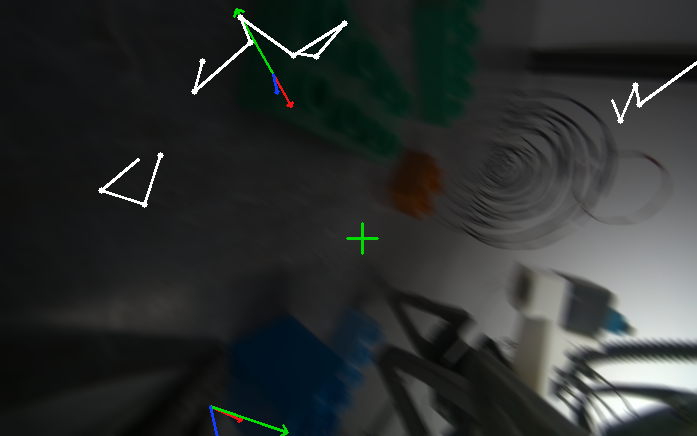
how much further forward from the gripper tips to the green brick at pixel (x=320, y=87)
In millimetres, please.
8 mm
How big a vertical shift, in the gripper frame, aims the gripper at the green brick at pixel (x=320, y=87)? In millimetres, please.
up 88 mm
